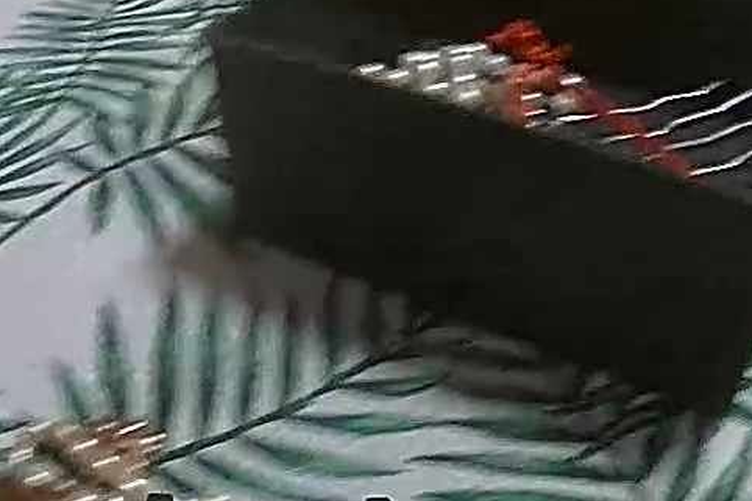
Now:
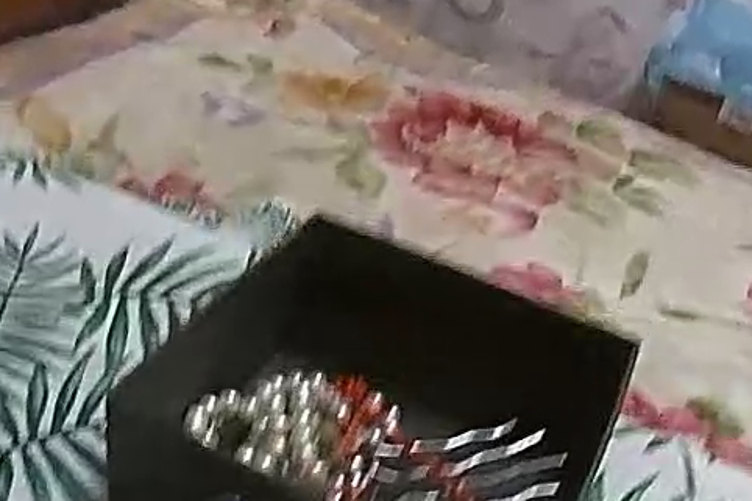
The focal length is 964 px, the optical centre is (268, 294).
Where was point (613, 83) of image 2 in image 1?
out of view
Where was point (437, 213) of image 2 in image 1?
out of view
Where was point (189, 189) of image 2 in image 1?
out of view
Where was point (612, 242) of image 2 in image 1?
out of view
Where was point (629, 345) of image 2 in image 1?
out of view
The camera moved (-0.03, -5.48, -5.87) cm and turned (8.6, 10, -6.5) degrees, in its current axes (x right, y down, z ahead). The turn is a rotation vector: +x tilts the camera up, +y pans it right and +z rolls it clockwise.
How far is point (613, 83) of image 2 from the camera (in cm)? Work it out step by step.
Same point in image 1: out of view, so can't triangulate
Depth by eye ~ 202.7 cm
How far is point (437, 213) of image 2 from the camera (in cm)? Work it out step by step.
Same point in image 1: out of view, so can't triangulate
Depth by eye ~ 106.6 cm
